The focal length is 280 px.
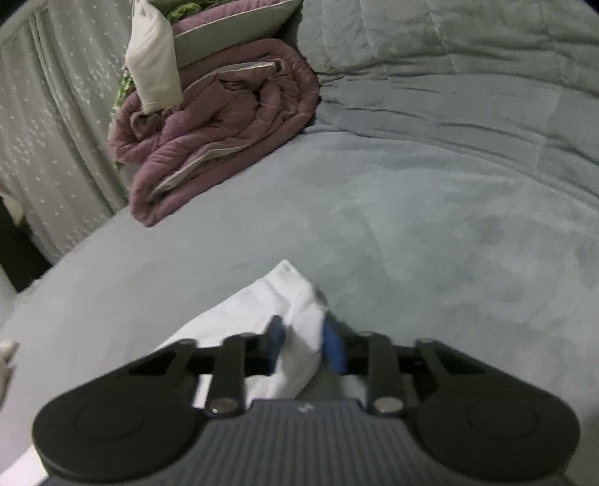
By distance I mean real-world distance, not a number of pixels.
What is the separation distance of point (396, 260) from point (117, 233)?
848 millimetres

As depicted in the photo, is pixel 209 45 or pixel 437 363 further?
pixel 209 45

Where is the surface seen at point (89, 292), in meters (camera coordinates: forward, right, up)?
(0.430, -0.428, -0.071)

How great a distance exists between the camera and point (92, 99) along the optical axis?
1.442 m

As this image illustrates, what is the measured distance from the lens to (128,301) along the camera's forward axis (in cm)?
31.6

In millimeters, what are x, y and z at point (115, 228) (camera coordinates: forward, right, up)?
(788, -642, 97)

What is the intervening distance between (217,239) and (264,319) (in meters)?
0.197

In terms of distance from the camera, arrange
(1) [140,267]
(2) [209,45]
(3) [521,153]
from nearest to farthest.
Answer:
1. (3) [521,153]
2. (1) [140,267]
3. (2) [209,45]

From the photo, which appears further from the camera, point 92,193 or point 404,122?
point 92,193

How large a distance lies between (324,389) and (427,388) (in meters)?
0.065

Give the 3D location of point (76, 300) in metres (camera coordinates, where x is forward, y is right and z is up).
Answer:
(0.436, -0.480, -0.091)

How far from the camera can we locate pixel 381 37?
0.295 meters

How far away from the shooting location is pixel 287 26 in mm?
515

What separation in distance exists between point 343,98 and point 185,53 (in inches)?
14.18

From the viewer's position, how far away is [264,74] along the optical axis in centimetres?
52.6

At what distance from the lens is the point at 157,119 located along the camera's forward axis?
52.2cm

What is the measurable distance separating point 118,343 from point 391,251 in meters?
0.290

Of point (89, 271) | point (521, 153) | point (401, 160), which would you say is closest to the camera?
point (521, 153)

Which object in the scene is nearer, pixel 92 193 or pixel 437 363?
pixel 437 363

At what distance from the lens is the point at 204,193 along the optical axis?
1.859ft

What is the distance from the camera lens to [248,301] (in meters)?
0.182

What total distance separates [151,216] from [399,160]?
536mm

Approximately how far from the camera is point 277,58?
20.28 inches
